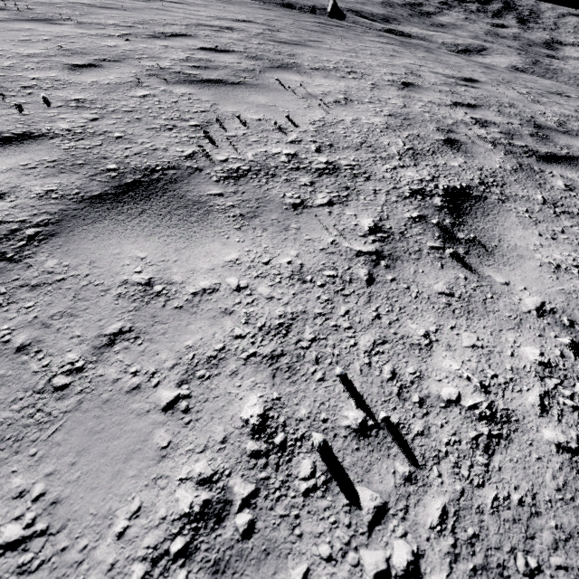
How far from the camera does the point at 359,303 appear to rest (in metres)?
1.35

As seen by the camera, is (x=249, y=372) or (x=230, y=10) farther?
(x=230, y=10)

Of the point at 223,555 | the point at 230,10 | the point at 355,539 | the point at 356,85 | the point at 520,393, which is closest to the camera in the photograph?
the point at 223,555

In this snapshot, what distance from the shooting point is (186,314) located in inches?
47.0

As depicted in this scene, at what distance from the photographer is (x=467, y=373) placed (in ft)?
3.81

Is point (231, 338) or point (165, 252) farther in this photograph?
point (165, 252)

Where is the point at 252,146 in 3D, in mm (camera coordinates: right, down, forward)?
(-300, -1174, 2371)

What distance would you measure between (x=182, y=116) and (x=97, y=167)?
1.11m

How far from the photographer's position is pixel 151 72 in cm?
340

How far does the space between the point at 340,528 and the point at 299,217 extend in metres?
1.47

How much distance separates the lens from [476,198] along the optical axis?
87.9 inches

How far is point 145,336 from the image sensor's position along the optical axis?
110 centimetres

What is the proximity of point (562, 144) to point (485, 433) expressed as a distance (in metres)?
4.79

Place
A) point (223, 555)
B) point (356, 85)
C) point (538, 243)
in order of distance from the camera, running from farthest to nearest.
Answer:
point (356, 85) > point (538, 243) > point (223, 555)

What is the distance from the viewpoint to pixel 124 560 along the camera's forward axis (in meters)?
0.70

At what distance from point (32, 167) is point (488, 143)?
13.8ft

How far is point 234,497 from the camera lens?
31.7 inches

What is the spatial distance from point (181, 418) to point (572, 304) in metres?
1.98

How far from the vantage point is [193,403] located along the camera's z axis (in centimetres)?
96

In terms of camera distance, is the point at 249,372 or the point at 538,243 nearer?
the point at 249,372

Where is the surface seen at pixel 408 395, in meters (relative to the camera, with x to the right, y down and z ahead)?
(0.44, 0.39, 1.07)

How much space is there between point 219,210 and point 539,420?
176 centimetres

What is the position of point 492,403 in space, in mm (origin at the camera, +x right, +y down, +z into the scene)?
(763, 426, 1087)
